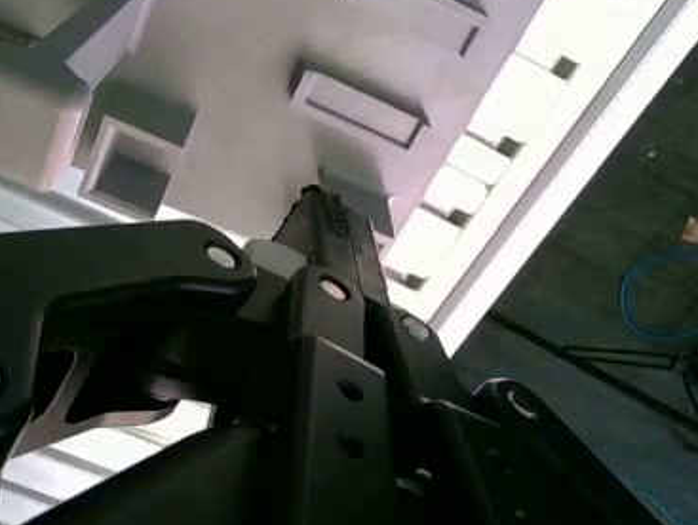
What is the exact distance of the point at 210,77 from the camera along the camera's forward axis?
31.4cm

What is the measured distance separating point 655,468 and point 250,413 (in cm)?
171.1

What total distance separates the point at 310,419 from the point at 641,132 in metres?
1.28

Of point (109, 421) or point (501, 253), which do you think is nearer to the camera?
point (109, 421)

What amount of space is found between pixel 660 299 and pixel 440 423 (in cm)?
143.8

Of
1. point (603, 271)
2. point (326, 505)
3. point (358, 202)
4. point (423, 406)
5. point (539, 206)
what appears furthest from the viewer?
point (603, 271)

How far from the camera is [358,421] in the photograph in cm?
9.2

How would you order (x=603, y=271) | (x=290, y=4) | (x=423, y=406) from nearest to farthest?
1. (x=423, y=406)
2. (x=290, y=4)
3. (x=603, y=271)

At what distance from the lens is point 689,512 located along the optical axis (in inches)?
67.35

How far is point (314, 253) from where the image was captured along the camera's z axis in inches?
5.66

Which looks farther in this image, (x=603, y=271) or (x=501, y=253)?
(x=603, y=271)

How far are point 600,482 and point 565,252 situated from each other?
129.6 cm

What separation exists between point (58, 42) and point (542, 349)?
1.35 meters

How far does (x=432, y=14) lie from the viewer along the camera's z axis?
299 mm

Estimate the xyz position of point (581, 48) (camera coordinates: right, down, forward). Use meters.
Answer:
(0.095, -0.089, 0.326)

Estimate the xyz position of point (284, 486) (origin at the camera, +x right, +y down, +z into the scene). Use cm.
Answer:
(-0.7, 2.3, 7.8)

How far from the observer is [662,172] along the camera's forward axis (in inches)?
51.00

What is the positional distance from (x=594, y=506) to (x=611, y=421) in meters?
1.56

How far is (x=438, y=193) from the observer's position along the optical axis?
355 millimetres

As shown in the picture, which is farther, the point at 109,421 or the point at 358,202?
the point at 358,202

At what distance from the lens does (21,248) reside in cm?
9.4

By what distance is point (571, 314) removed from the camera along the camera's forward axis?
4.717 feet

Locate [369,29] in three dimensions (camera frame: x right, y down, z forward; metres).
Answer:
(0.008, -0.094, 0.309)
